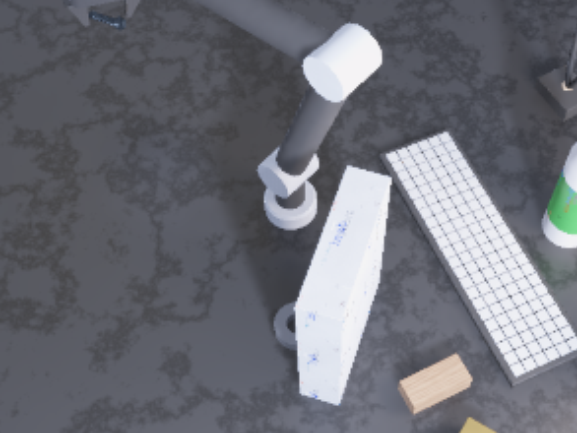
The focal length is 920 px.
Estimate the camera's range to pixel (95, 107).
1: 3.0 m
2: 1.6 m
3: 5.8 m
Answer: 2
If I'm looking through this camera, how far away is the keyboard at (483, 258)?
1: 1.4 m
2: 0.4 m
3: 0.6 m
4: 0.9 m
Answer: 1
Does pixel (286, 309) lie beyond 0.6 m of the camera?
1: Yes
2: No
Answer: 1
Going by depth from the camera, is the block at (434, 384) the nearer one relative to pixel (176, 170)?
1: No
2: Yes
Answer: 2
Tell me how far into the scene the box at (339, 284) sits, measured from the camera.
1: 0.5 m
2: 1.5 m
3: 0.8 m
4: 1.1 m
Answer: 4
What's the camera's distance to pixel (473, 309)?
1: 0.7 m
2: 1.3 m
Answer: 2
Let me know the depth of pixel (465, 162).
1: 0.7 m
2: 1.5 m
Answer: 2
